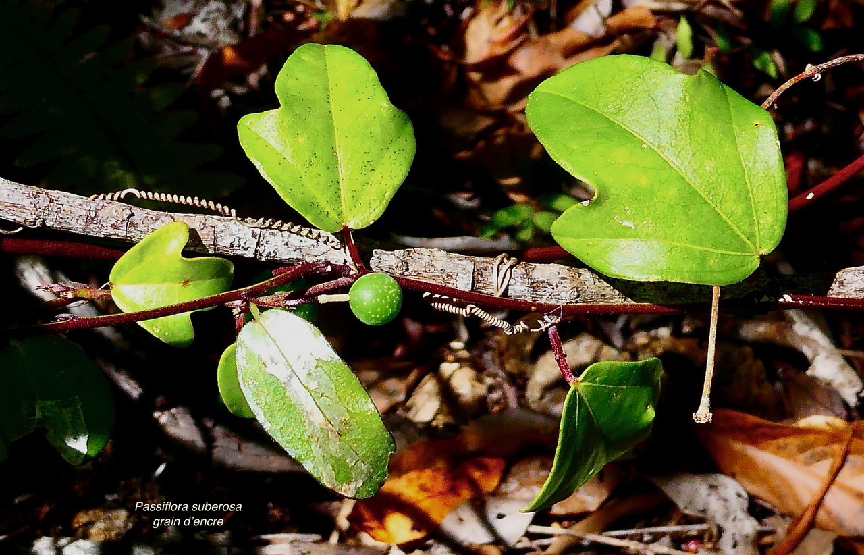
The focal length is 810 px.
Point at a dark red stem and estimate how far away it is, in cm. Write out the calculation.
Location: (182, 307)
Edge pixels: (3, 330), (333, 271)
Size in pixels = sqrt((333 - 3)**2 + (330 - 271)**2) = 335 px
Real size ~ 6.0 cm
Depth = focal length * real size / size in pixels = 810 * 6.0 / 335 = 14.5 cm
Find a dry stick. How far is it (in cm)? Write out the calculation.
Location: (709, 363)
Edge pixels: (703, 422), (717, 285)
Size in pixels = sqrt((717 - 703)**2 + (422 - 285)**2) = 138 px
Real size ~ 2.5 cm
Depth = focal length * real size / size in pixels = 810 * 2.5 / 138 = 14.7 cm
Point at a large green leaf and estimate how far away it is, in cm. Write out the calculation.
Location: (662, 169)
Edge pixels: (545, 81), (771, 250)
Size in pixels = sqrt((771 - 545)**2 + (250 - 81)**2) = 282 px
Real size ~ 4.8 cm
Depth = focal length * real size / size in pixels = 810 * 4.8 / 282 = 13.8 cm
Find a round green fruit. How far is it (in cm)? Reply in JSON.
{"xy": [375, 299], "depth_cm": 14.0}
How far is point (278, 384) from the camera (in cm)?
14.0
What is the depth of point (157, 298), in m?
0.151
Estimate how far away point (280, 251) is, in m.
0.161
